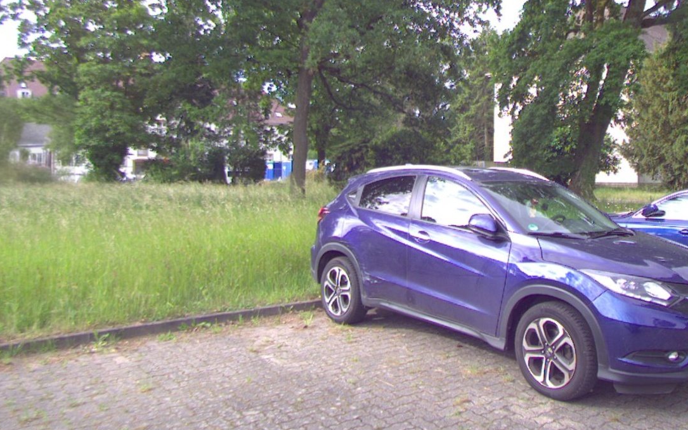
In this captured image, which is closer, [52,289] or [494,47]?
[52,289]

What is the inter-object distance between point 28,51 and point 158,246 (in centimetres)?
4403

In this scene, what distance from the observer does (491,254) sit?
481 cm

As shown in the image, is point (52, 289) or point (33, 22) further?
point (33, 22)

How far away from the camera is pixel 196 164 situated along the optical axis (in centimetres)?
4625

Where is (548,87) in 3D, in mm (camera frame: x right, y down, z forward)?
(7921, -4709, 23438)

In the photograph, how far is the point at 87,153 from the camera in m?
48.3

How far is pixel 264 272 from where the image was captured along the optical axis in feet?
24.8

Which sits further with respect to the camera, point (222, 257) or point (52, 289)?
point (222, 257)

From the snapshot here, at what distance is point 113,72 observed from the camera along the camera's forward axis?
47.1 m

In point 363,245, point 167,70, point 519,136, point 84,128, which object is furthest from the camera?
point 84,128

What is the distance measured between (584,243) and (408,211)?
1760 mm

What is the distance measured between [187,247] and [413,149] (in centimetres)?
2423

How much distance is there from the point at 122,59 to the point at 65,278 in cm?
4288

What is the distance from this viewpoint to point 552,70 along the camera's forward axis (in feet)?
78.0

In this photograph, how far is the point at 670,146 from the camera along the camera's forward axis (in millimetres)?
41424

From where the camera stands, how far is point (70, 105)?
144 feet

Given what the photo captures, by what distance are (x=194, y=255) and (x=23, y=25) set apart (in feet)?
151

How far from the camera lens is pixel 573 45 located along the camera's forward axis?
23.0m

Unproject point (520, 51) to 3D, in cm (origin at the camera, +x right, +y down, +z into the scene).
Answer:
(963, -853, 3304)

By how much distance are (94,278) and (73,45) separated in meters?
46.4

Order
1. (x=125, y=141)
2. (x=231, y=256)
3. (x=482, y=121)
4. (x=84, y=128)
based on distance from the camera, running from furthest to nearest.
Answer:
(x=482, y=121) > (x=125, y=141) > (x=84, y=128) > (x=231, y=256)

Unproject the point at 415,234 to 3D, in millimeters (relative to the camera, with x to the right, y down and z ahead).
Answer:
(640, 162, 5538)
